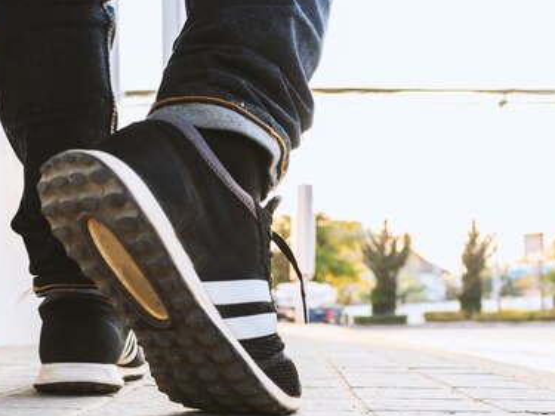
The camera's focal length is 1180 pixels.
In this picture, how far from the camera is the black sneaker at pixel (x=176, y=261) in inches? Just the number.
35.1
